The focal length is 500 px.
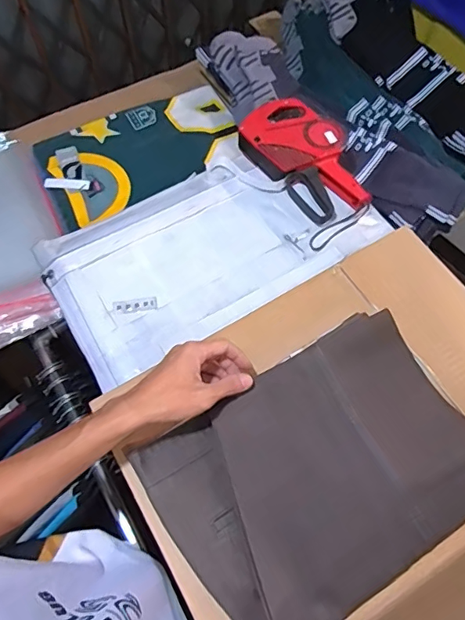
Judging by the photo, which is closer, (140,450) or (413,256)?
(140,450)

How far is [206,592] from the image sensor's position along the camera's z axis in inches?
20.76

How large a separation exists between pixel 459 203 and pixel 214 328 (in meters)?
0.46

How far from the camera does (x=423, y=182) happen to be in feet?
2.69

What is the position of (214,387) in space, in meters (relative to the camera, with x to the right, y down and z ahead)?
(-0.020, 0.085, 0.549)

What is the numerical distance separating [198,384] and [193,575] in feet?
0.67

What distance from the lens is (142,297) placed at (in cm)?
69.0

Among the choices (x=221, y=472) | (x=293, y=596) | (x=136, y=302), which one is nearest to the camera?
(x=293, y=596)

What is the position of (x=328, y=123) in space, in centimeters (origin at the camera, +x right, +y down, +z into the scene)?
(15.0, -29.2, 77.8)

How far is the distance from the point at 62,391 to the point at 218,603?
0.40m

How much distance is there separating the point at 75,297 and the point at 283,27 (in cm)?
76.2

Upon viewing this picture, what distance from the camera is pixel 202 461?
1.877 ft

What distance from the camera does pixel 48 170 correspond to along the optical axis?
87.3cm

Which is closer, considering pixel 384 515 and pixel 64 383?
pixel 384 515

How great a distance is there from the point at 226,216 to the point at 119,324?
0.760ft

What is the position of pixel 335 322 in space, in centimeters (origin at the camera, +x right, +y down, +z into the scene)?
(14.0, 1.8, 67.7)

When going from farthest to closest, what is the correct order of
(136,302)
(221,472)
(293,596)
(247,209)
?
(247,209) > (136,302) > (221,472) > (293,596)

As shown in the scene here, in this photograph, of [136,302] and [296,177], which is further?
[296,177]

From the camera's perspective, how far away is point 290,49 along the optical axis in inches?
40.35

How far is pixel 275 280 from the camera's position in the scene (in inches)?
27.64

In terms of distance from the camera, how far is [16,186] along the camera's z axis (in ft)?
2.96

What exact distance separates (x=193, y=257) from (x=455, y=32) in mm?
1057

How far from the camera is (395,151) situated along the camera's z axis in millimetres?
858
